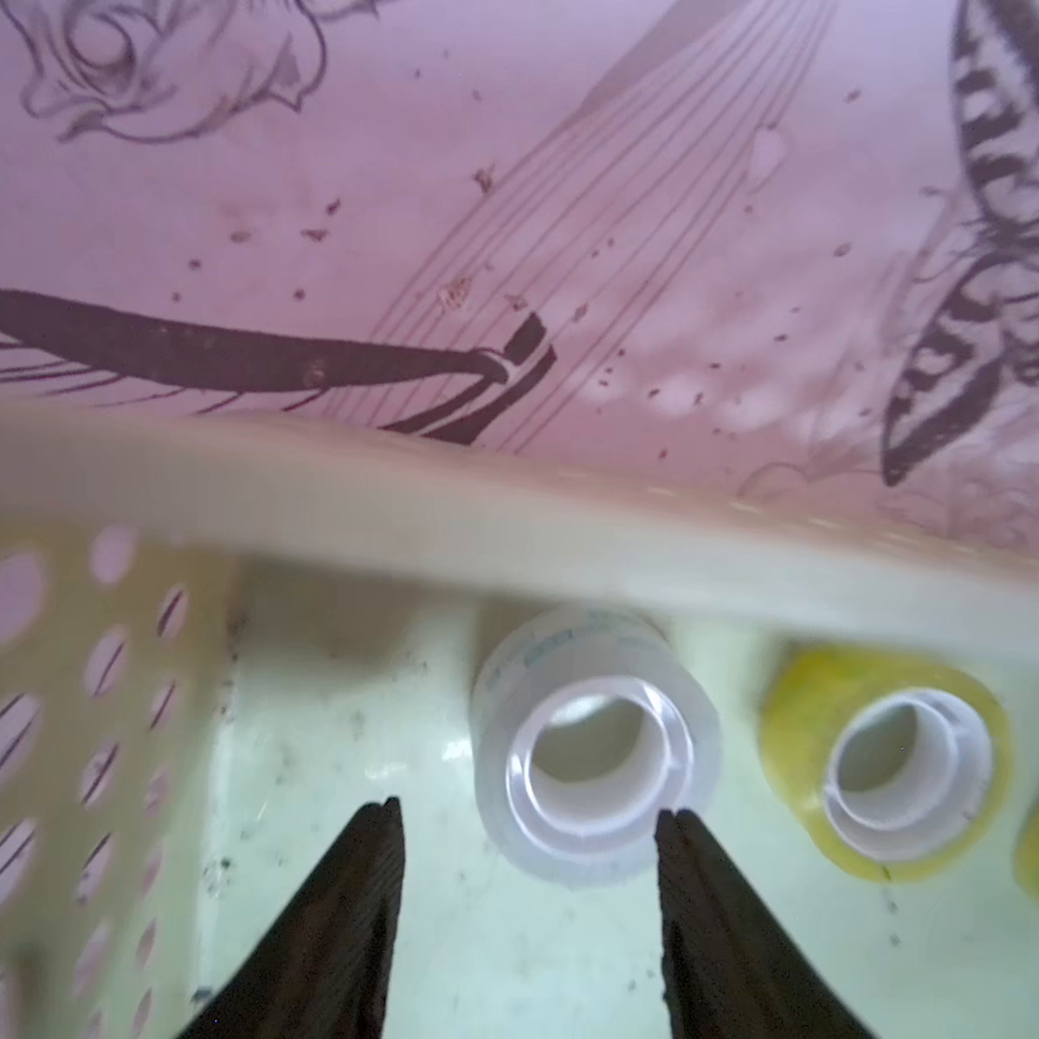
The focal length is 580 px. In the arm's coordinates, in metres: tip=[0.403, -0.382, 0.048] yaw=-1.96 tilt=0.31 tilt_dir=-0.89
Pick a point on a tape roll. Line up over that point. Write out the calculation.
Tape roll: pixel (890, 828)
Going straight down, the gripper lands at: (526, 780)
Gap right in the image ≈ 0.081 m
Gap up in the image ≈ -0.020 m
Image right, in the arm's axes = (cos(yaw), sin(yaw)) = (cos(-1.96), sin(-1.96)) = (-0.379, -0.925)
Image up, in the arm's axes = (-sin(yaw), cos(yaw)) = (0.925, -0.379)
Move = gap right · image right + gap up · image up = 0.081 · (-0.379, -0.925) + (-0.020) · (0.925, -0.379) = (-0.049, -0.067) m
Target = tip + move = (0.403, -0.382) + (-0.049, -0.067) = (0.354, -0.449) m
Distance to move = √((-0.049)² + (-0.067)²) = 0.083 m
Lined up to begin with (within 0.02 m)? 0.083 ≥ 0.02, so no
